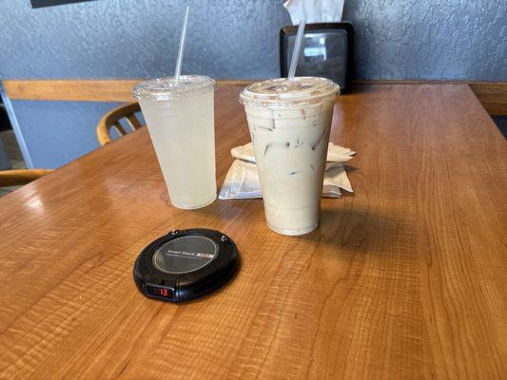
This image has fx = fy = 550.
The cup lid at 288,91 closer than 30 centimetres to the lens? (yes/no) no
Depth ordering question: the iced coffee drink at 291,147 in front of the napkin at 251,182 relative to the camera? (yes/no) yes
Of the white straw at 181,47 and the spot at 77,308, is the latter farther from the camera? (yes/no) no
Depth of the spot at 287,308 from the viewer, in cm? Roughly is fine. 51 centimetres
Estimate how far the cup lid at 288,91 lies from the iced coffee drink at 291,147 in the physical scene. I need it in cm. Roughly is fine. 6 centimetres
